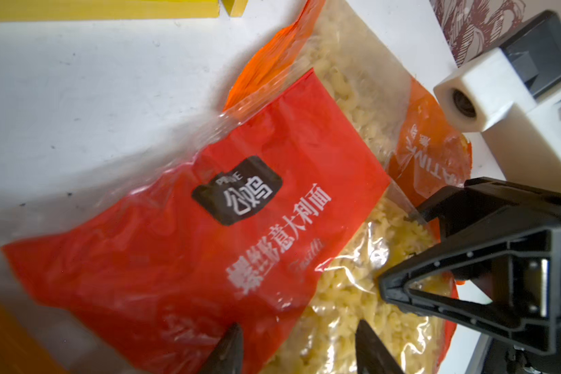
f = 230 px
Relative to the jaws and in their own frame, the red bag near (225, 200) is 0.04 metres to the left, 0.04 metres up and 0.04 metres forward.
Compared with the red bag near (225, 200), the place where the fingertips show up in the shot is lower.
